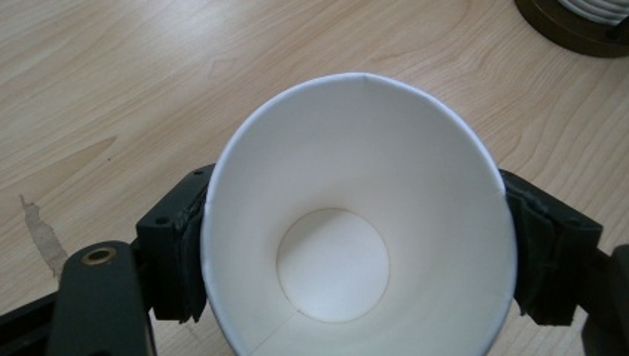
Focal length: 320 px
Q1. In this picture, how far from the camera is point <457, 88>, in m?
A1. 0.203 meters

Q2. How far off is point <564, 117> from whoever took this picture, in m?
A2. 0.198 meters

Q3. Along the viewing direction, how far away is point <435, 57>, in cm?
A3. 21.1 centimeters

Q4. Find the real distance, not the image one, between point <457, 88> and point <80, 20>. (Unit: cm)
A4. 24.6 centimeters

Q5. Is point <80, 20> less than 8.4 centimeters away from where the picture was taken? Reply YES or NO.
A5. NO

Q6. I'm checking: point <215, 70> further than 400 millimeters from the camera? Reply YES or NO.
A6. NO

